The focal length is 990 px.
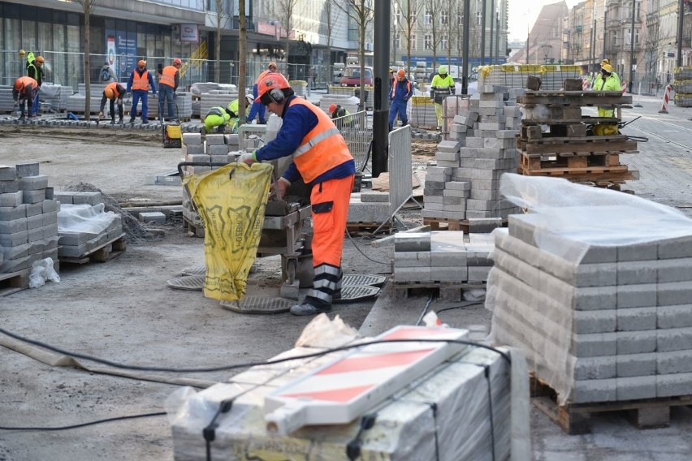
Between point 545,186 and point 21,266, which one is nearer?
point 545,186

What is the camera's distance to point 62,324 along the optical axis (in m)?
8.10

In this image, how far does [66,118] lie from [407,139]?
837 inches

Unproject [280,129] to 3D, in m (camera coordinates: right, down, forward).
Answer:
(-0.54, -0.84, 8.23)

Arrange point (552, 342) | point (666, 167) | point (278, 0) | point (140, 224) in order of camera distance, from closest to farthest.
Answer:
point (552, 342), point (140, 224), point (666, 167), point (278, 0)

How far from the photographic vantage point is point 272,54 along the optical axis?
67.6 metres

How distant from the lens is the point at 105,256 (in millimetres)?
10672

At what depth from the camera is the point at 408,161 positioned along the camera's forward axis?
533 inches

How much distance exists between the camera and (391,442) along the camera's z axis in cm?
336

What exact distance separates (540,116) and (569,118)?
0.36 metres

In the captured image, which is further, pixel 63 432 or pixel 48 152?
pixel 48 152

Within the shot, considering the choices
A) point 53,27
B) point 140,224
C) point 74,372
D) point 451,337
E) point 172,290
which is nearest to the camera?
point 451,337

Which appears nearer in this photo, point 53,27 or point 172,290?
point 172,290

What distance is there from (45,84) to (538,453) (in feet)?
105

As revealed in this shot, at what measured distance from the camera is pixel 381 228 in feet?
39.9

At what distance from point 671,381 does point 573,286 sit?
752 mm

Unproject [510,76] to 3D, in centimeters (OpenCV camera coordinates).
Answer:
(526, -493, 3184)

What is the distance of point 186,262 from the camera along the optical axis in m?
10.8

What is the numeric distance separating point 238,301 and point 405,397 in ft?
16.6

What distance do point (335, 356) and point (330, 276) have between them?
410 cm

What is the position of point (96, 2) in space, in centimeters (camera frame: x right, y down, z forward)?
(-1046, -957, 4166)

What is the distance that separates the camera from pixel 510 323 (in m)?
5.77

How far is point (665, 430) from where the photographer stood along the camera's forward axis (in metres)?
5.21
